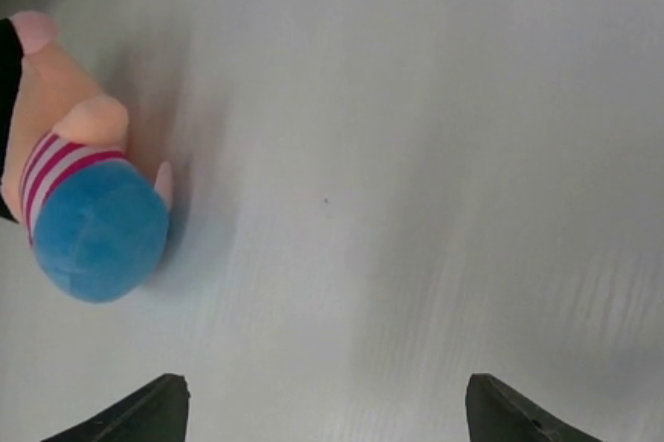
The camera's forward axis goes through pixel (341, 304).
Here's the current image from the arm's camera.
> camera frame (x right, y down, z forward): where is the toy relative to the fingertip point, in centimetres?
(-16.6, -11.1, 16.9)
